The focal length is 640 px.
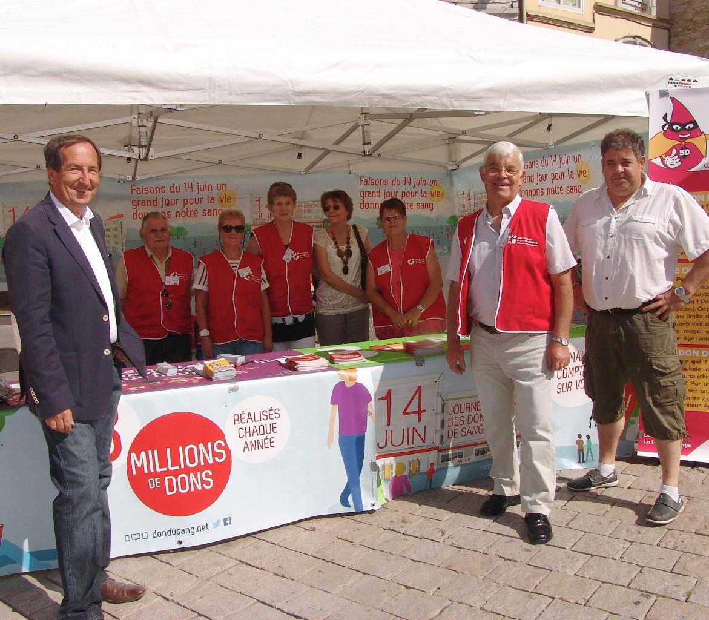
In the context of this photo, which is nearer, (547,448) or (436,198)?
(547,448)

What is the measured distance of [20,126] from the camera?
4438mm

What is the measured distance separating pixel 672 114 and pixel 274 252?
2.58 meters

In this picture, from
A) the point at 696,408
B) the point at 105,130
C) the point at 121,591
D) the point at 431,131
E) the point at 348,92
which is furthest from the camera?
the point at 431,131

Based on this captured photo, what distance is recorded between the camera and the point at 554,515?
3.10 metres

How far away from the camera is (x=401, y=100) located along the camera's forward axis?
10.1 ft

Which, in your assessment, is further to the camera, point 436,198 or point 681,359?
point 436,198

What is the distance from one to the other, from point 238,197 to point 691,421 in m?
4.09

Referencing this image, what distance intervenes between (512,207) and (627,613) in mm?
1657

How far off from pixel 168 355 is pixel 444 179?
12.0ft

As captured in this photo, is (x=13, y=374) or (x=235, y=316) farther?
(x=235, y=316)

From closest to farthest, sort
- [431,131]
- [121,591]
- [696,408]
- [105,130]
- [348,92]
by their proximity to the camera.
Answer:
1. [121,591]
2. [348,92]
3. [696,408]
4. [105,130]
5. [431,131]

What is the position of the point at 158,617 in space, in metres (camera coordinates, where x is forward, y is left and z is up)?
(2.38, 0.73, -1.14)

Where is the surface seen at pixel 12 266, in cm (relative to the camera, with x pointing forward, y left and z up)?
(209, 111, 14)

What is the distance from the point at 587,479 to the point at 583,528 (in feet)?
1.62

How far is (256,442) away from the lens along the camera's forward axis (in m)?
2.98

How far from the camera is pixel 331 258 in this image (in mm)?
4590

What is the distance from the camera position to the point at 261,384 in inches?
118

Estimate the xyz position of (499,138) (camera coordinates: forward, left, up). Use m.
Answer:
(5.93, -1.34, 1.58)

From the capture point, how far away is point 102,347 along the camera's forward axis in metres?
2.25

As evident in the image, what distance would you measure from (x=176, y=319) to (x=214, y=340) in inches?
15.2

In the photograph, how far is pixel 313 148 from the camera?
5.63 meters

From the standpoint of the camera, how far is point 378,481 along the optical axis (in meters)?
3.27
